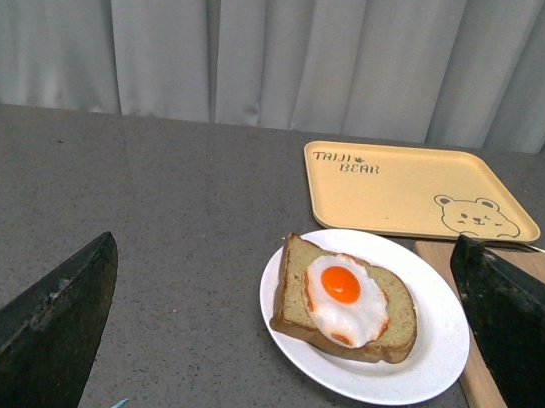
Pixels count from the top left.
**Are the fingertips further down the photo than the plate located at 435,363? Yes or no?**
no

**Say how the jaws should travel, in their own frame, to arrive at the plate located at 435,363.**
right: 16.0 cm, down: 25.5 cm and forward: 14.1 cm

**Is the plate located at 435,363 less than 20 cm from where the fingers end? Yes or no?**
no

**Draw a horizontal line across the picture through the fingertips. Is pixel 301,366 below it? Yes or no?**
yes

